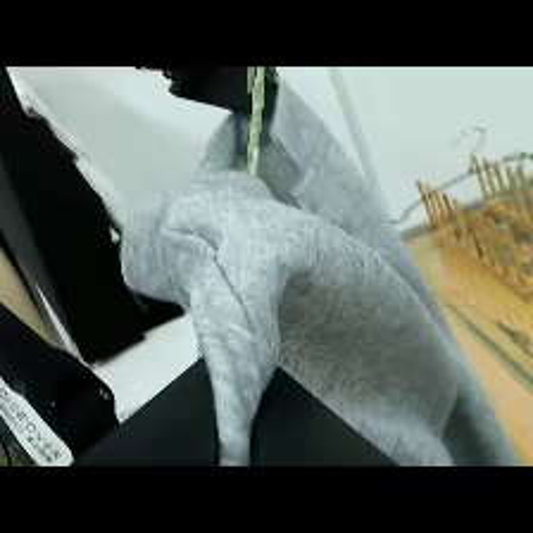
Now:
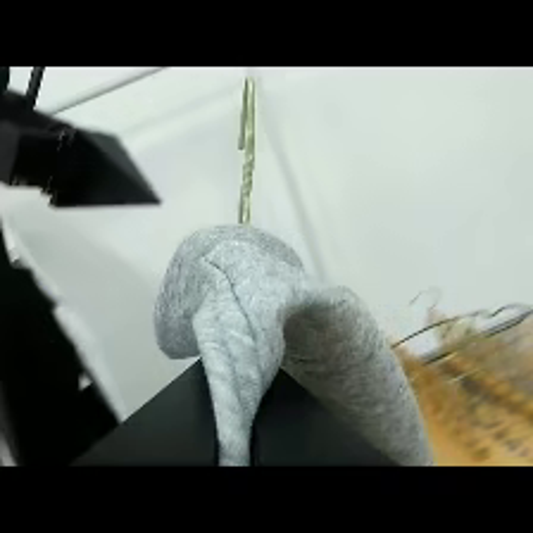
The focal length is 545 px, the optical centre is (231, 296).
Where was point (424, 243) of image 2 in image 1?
[474, 76]
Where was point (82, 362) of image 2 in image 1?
[106, 221]
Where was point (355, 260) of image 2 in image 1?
[394, 99]
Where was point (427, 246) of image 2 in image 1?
[477, 78]
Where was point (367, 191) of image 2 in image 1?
out of view
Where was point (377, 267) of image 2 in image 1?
[418, 107]
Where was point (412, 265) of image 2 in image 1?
[458, 102]
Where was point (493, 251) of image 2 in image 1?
out of view
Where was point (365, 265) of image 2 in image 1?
[405, 104]
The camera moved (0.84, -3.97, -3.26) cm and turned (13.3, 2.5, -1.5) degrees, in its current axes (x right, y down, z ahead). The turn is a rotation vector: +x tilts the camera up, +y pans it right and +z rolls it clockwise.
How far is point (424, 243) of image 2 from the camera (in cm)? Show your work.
Same point in image 1: (474, 76)
Lens distortion: small
Without the rotation = (474, 76) rotated by (-13.3, -2.5, 1.5) degrees = (436, 221)
Disparity in y = 221 - 243 = -22 px
Pixels from centre = 221 - 296 = -75 px
Depth = (focal length * move down - pixels from centre * move ahead) / disparity = (545 * (-3.97) - (-75) * (-3.26)) / (-22) = (-2163.65 - 244.5) / (-22) = -2408.15 / (-22) = 109.5 cm
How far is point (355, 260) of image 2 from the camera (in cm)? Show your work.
Same point in image 1: (394, 99)
Lens distortion: small
Without the rotation = (394, 99) rotated by (-13.3, -2.5, 1.5) degrees = (364, 238)
Disparity in y = 238 - 260 = -22 px
Pixels from centre = 238 - 296 = -58 px
Depth = (focal length * move down - pixels from centre * move ahead) / disparity = (545 * (-3.97) - (-58) * (-3.26)) / (-22) = (-2163.65 - 189.08) / (-22) = -2352.73 / (-22) = 106.9 cm
